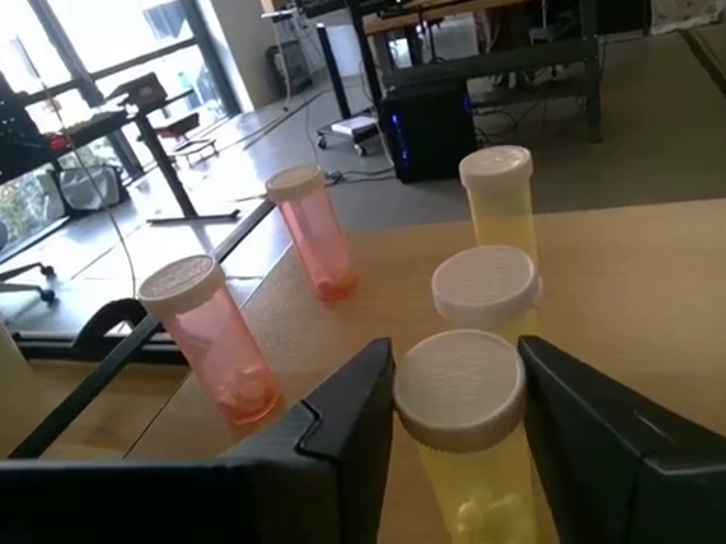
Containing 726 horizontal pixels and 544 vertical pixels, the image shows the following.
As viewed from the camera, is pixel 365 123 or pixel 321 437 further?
pixel 365 123

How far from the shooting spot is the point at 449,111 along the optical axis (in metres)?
2.550

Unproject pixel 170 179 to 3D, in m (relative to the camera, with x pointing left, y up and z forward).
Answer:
(1.175, 0.573, 3.157)

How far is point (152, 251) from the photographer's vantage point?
3.001 m

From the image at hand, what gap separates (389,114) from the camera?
8.664 ft

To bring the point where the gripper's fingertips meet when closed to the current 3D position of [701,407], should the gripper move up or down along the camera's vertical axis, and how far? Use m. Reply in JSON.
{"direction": "down", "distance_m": 0.023}

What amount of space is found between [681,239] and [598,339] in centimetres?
7.7

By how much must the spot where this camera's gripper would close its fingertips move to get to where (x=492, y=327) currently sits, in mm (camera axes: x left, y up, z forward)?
(-8, 6, 6)

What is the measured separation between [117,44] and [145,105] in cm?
211.7

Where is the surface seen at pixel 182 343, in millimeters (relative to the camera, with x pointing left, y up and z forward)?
(61, -25, 175)

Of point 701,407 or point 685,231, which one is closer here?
point 701,407

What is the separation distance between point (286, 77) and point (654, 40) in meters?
3.482

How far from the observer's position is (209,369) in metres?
0.183

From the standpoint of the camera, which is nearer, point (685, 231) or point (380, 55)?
point (685, 231)

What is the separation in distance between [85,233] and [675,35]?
4930mm

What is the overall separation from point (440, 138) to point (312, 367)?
8.492ft

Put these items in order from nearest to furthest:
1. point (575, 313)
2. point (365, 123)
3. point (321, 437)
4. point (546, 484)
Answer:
point (321, 437) → point (546, 484) → point (575, 313) → point (365, 123)

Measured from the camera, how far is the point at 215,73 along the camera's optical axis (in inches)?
194.45

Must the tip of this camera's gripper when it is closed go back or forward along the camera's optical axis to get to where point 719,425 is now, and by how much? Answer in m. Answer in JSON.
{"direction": "forward", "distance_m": 0.024}

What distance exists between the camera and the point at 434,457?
0.095 meters

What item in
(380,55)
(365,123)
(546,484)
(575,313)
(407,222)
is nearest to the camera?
(546,484)

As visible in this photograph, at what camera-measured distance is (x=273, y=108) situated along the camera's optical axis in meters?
5.156

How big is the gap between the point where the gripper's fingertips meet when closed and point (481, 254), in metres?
0.032

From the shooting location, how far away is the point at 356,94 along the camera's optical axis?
3.968m

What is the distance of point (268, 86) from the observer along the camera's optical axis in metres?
5.223

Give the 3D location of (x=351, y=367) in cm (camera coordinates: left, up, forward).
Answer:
(0.2, -1.7, 8.8)

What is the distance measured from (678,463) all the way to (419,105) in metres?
2.682
